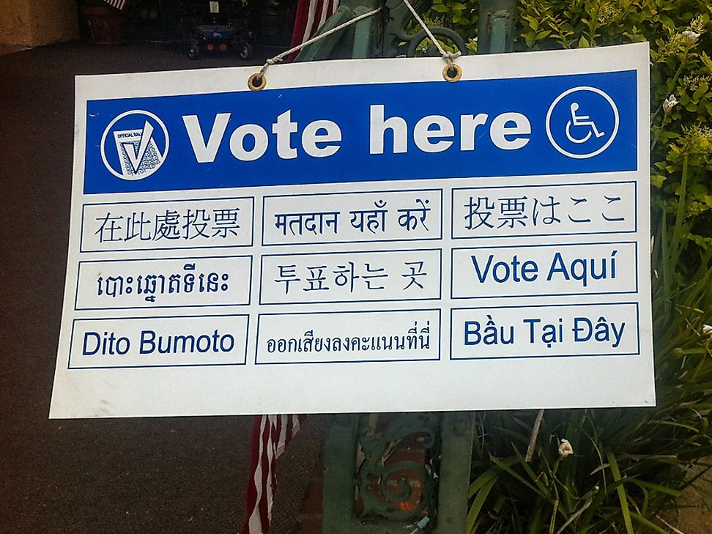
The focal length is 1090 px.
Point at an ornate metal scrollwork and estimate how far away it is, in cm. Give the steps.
Position in the image: (395, 470)
Edge pixels: (385, 518), (406, 413)
Size in the image = sqrt((406 - 385)**2 + (518 - 413)**2) = 107 px
Real size ~ 11.8 cm
Distance = focal length * real size / size in the image = 1090 * 11.8 / 107 = 120.2 cm
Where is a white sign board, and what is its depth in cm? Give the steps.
Position in the image: (361, 237)
Edge pixels: (71, 261), (647, 217)
Size in the image = sqrt((647 - 71)**2 + (261 - 217)**2) = 578 px
Real size ~ 56.6 cm
Distance = focal length * real size / size in the image = 1090 * 56.6 / 578 = 106.7 cm
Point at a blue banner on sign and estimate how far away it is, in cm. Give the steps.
Position in the image: (365, 135)
Edge pixels: (88, 147), (636, 119)
Size in the image = sqrt((636 - 88)**2 + (147 - 119)**2) = 549 px
Real size ~ 54.0 cm
Distance = focal length * real size / size in the image = 1090 * 54.0 / 549 = 107.2 cm
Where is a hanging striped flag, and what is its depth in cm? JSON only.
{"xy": [287, 424], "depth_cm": 141.9}
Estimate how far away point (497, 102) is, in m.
1.059
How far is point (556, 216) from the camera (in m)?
1.057
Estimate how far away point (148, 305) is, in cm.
108.6
